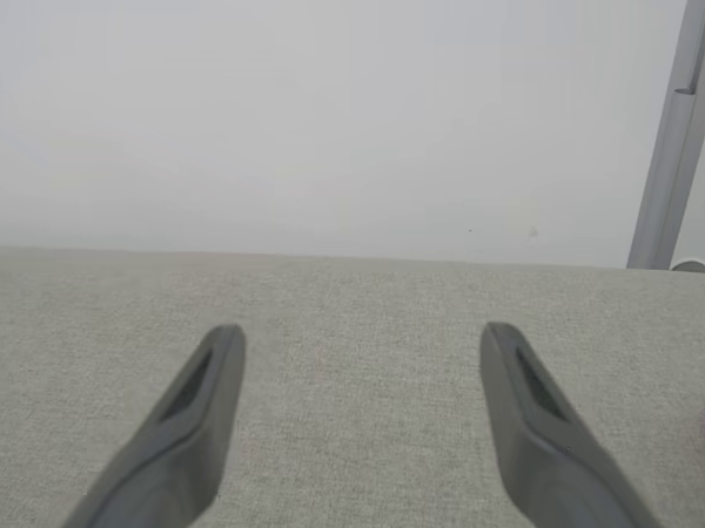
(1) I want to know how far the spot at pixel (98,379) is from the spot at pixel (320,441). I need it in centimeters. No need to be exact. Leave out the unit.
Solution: 13
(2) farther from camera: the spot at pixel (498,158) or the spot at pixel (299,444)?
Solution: spot at pixel (498,158)
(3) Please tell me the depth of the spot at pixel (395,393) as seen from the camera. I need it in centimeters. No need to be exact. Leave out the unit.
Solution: 31
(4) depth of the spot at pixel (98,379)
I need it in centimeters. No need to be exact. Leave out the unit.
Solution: 32
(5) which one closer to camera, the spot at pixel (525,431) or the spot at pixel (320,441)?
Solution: spot at pixel (525,431)
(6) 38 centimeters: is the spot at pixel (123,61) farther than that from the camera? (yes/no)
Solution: Yes
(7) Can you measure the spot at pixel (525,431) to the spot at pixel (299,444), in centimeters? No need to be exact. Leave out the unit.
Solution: 21
